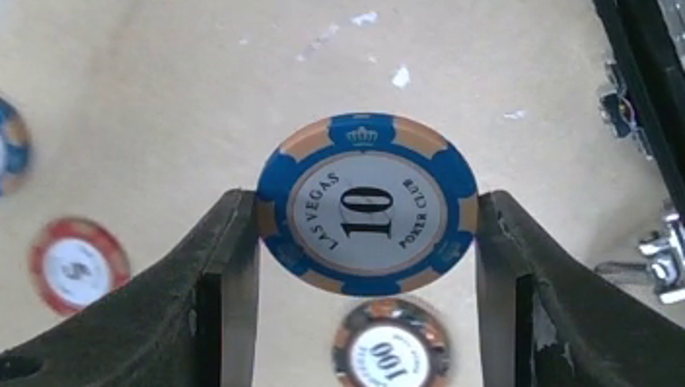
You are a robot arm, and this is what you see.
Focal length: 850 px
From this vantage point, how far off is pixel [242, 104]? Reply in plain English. The estimated depth of pixel [242, 104] from the camera is 282 mm.
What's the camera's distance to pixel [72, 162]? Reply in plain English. Pixel [72, 162] is at a depth of 307 mm.
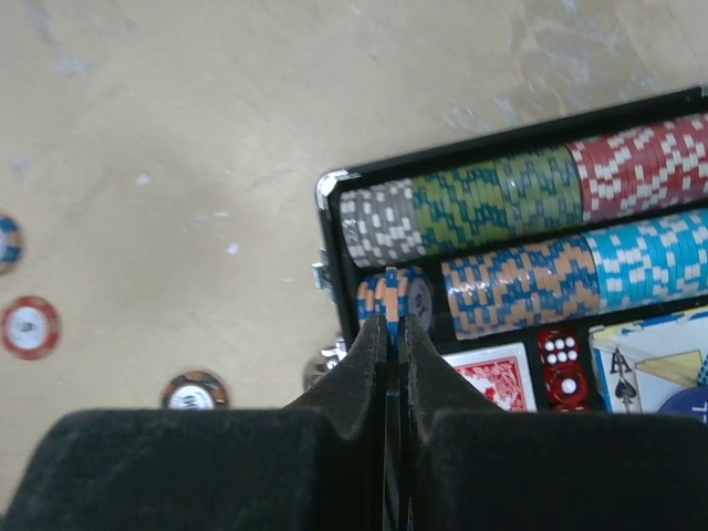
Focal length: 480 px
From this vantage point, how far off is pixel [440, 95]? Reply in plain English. The estimated depth of pixel [440, 95] from the camera is 265 mm.
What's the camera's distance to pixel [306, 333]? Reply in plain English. Pixel [306, 333] is at a depth of 280 mm.
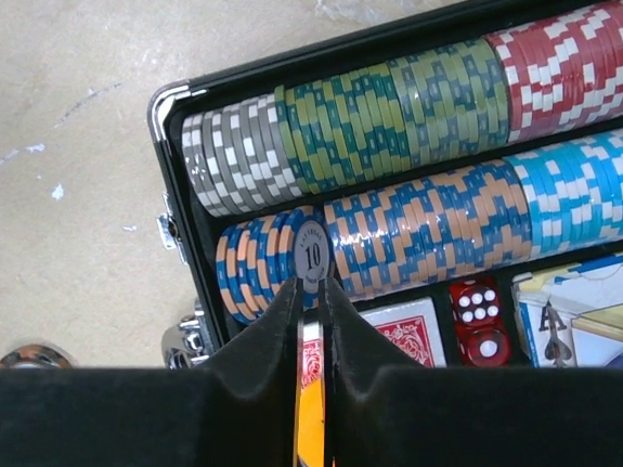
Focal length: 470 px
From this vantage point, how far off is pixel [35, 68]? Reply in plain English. The estimated depth of pixel [35, 68] from the camera is 207 mm.
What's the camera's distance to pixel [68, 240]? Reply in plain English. Pixel [68, 240] is at a depth of 218 mm.
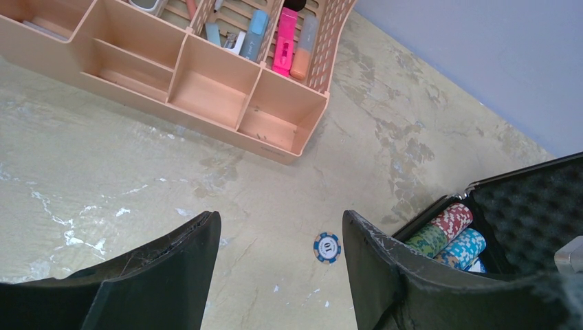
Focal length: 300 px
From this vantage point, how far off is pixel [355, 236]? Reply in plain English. The estimated depth of pixel [355, 236] from the camera is 118 mm.
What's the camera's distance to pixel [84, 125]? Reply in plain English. Pixel [84, 125] is at a depth of 314 mm.
